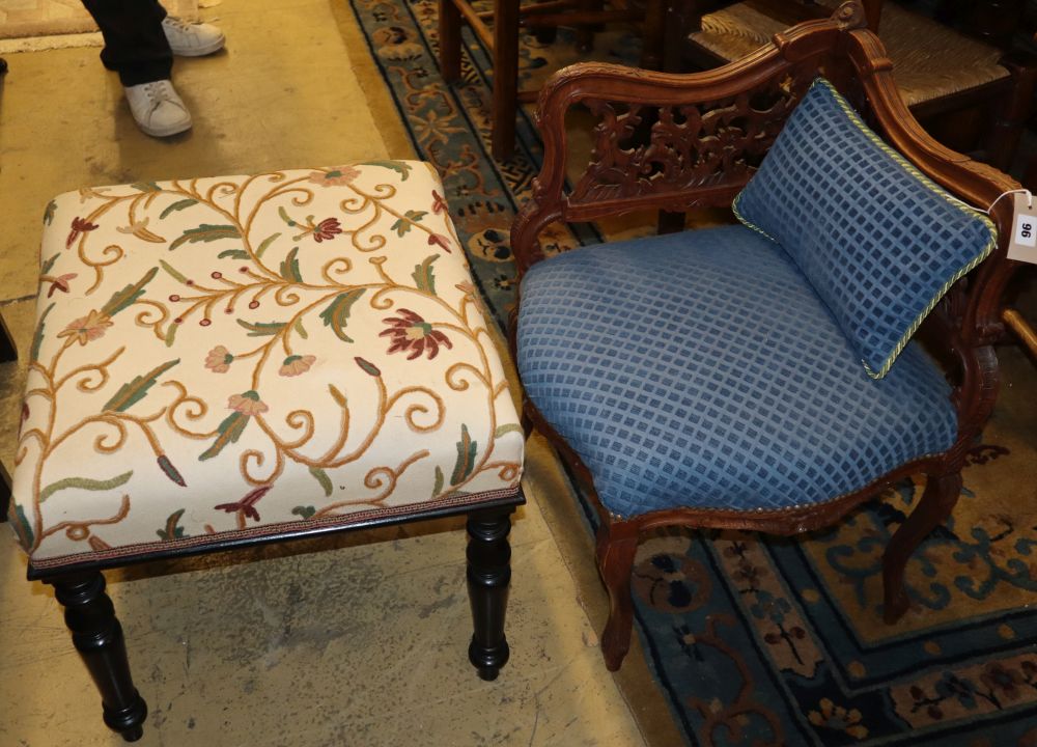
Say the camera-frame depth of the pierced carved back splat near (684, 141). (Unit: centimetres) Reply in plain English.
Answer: Seen from the camera, the pierced carved back splat near (684, 141) lies at a depth of 195.7 centimetres.
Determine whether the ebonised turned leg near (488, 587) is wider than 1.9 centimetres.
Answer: yep
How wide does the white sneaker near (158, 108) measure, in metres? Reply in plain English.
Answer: The white sneaker near (158, 108) is roughly 0.103 metres across.
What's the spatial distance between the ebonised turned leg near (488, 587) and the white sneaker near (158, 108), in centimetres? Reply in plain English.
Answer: Between the ebonised turned leg near (488, 587) and the white sneaker near (158, 108), the distance is 144.7 centimetres.
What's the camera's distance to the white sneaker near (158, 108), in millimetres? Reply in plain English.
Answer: The z-distance from the camera to the white sneaker near (158, 108) is 2867 millimetres.
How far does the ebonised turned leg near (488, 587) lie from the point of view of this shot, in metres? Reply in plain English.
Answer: From where the picture was taken, the ebonised turned leg near (488, 587) is about 1.827 metres away.
